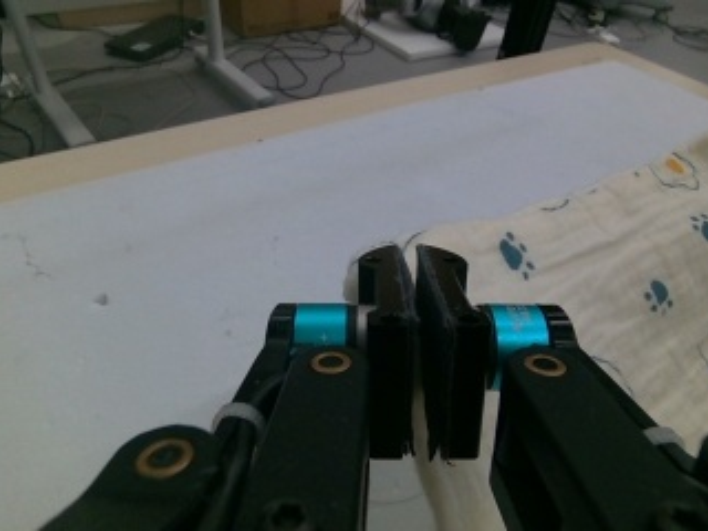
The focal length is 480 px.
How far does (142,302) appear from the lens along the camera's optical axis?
0.696 feet

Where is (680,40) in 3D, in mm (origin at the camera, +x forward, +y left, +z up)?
(2660, -1840, 1268)

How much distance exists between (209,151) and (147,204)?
2.44 inches

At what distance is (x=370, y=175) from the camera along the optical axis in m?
0.297

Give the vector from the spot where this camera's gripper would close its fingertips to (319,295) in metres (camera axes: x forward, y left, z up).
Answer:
(0.110, 0.027, -0.006)

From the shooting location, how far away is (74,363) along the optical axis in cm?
18.7

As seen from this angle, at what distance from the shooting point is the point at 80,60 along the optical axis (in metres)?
1.818

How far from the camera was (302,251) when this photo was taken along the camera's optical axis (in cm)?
24.4

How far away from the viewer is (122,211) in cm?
25.4

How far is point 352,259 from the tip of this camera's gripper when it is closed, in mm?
130

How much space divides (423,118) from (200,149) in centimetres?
16.3

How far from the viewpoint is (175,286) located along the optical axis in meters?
0.220

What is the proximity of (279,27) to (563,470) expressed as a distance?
2.425 metres

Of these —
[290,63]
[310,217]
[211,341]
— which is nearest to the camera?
[211,341]

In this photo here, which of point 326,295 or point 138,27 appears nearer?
point 326,295

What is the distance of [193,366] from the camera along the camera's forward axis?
19.1 centimetres

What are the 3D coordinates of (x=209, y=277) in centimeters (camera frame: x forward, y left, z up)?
(22.5, 6.8, -0.6)

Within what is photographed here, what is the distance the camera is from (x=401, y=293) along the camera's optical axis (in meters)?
0.091

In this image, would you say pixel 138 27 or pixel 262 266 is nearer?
pixel 262 266

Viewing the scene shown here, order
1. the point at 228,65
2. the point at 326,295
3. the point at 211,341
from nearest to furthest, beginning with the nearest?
the point at 211,341, the point at 326,295, the point at 228,65

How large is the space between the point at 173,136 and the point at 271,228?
0.118m

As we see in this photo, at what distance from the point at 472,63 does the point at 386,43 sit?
1.305 ft

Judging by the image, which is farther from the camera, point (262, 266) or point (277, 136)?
point (277, 136)

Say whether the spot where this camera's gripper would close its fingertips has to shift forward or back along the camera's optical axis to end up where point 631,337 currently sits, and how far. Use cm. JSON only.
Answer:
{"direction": "forward", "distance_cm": 6.9}

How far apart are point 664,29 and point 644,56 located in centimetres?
58.4

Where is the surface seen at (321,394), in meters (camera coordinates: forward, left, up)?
(0.064, 0.004, -0.017)

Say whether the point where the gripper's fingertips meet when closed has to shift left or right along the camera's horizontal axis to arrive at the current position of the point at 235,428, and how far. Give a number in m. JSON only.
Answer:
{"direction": "left", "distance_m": 0.027}
